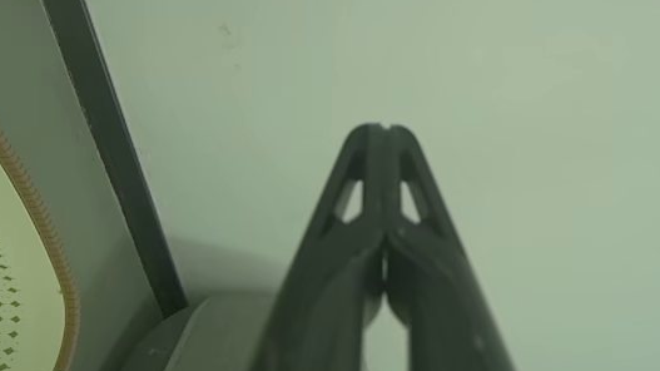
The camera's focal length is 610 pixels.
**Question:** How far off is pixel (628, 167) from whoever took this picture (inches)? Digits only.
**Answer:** 27

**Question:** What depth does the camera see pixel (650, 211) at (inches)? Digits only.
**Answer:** 28

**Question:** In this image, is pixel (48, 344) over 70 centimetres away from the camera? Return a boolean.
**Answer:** False

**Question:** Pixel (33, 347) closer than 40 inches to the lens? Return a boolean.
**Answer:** True

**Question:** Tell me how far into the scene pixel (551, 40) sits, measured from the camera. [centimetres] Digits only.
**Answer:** 63

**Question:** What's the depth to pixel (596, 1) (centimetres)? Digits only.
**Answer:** 60

